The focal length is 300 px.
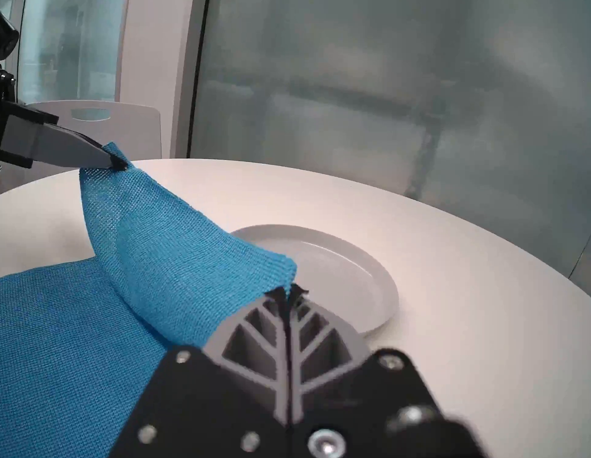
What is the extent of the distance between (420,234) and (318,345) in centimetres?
47.5

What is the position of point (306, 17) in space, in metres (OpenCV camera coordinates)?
(0.036, -0.656, 0.848)

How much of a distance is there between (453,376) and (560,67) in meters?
0.758

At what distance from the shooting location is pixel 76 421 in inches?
5.16

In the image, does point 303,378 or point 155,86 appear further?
point 155,86

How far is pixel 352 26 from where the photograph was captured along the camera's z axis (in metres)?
0.791

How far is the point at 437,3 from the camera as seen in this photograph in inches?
25.99

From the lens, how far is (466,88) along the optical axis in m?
0.689

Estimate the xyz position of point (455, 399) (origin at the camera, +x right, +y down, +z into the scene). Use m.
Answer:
(0.119, 0.127, 0.205)

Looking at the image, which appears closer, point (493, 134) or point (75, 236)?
point (75, 236)

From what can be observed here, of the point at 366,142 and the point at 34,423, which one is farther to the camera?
the point at 366,142

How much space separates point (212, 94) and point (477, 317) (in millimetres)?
1147

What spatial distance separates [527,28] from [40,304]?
0.981 meters

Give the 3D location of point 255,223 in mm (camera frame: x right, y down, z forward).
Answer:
(-56, -8, 413)

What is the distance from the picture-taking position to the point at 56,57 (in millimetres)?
1887

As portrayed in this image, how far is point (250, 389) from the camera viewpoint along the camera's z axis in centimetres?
7.1

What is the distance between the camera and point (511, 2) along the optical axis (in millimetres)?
566

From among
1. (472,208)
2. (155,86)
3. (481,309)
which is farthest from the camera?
(155,86)

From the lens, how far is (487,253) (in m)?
0.494

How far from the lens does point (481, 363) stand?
24.5cm

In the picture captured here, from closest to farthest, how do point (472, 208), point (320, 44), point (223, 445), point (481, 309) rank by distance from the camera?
point (223, 445) → point (481, 309) → point (472, 208) → point (320, 44)

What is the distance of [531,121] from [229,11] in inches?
40.27

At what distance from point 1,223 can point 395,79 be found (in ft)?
2.900
